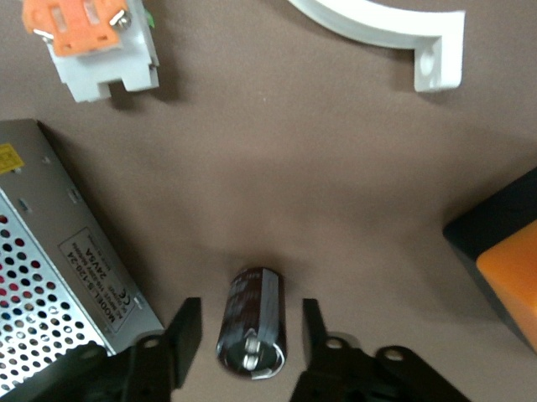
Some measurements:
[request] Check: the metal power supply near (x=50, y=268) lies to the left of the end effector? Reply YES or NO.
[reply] YES.
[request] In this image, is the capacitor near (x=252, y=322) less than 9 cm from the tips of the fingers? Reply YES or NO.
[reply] YES.
